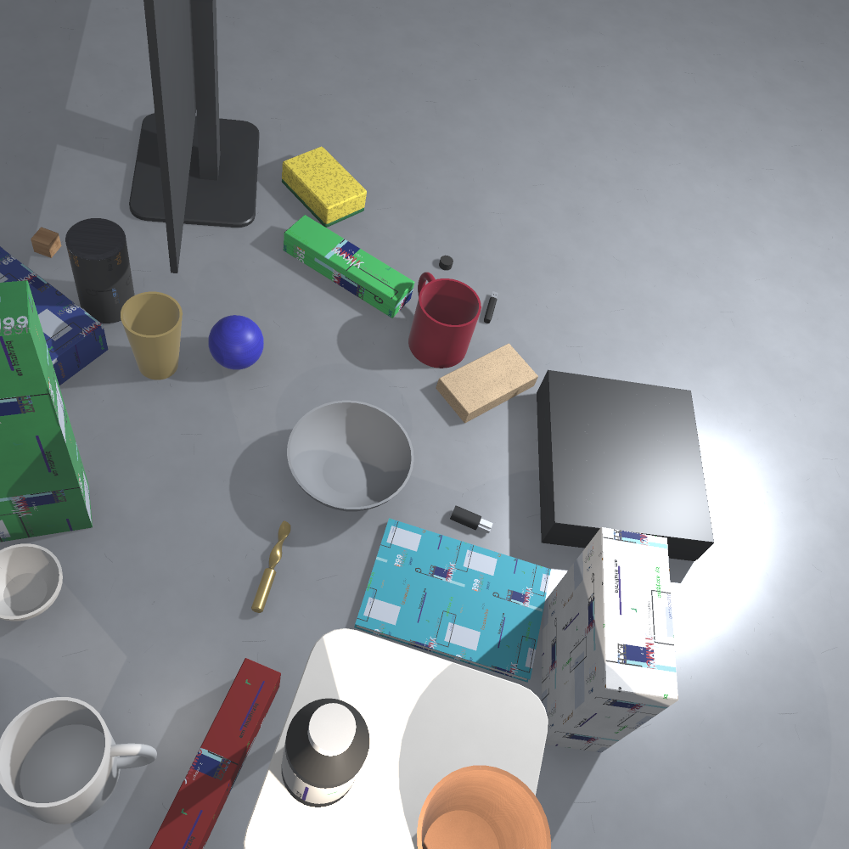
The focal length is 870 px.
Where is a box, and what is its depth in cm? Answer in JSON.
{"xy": [620, 463], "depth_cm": 104.4}
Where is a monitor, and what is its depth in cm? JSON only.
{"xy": [176, 109], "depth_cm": 92.5}
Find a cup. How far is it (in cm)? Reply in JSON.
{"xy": [154, 321], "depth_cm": 104.1}
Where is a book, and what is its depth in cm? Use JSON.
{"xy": [455, 600], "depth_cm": 95.7}
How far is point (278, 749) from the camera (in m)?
0.657
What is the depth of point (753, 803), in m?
0.903
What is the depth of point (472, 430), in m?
1.098
